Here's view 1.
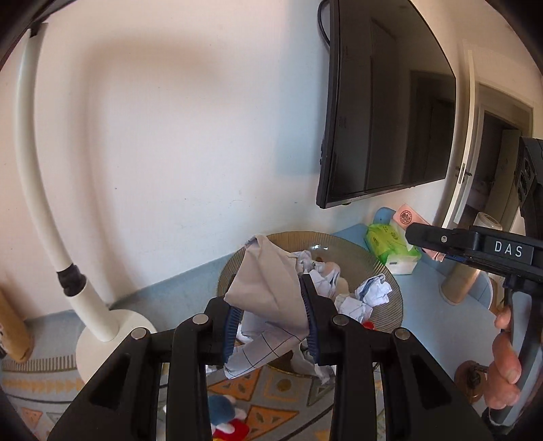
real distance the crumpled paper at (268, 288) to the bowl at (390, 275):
275 mm.
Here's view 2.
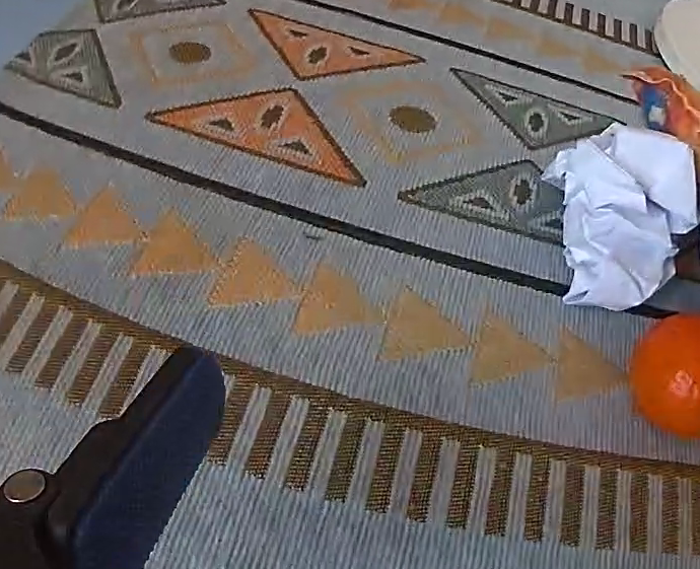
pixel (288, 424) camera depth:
164 mm.
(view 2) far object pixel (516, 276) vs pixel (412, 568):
Pixel (516, 276).
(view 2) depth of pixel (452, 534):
152 mm.
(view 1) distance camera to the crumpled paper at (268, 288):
97 mm.
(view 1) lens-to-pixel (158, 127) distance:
213 mm.
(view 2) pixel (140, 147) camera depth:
212 mm.
